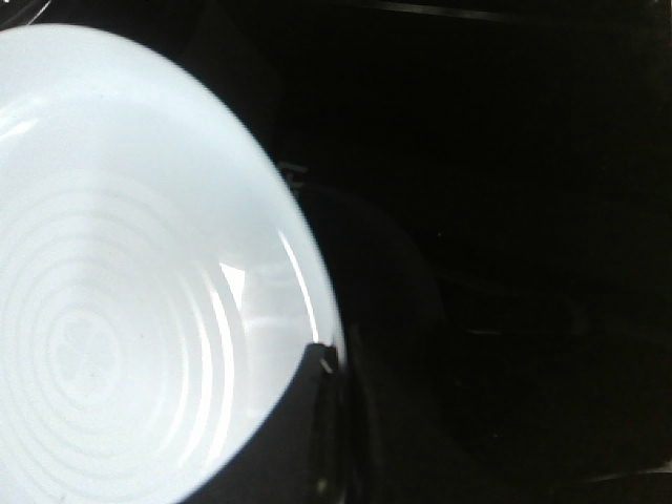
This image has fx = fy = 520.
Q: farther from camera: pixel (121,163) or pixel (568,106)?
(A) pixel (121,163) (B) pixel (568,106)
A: B
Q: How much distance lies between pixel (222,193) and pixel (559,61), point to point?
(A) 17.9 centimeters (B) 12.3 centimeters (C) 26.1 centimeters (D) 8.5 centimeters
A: B
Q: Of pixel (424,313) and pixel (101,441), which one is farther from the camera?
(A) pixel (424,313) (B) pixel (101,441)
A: A
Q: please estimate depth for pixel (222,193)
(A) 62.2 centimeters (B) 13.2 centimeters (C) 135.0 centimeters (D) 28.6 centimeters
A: B
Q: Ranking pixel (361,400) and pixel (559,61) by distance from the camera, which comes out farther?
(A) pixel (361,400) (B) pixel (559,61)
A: B
